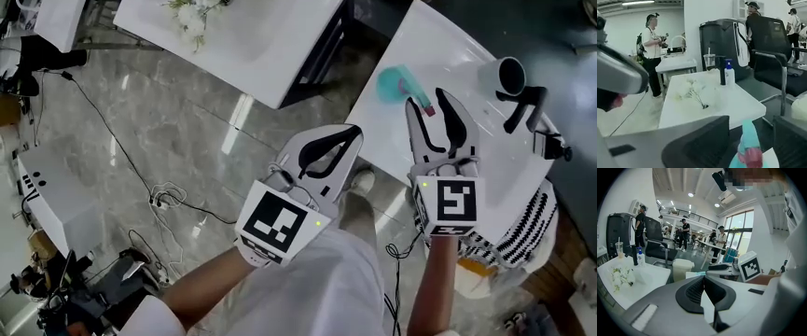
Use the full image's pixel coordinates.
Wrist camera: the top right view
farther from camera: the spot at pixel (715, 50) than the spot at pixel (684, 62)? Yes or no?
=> yes
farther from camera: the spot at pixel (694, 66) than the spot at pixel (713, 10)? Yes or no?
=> no
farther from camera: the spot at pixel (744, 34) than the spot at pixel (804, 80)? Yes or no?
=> yes
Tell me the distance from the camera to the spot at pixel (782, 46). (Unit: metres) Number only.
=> 0.83
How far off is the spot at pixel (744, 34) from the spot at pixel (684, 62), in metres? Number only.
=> 1.09
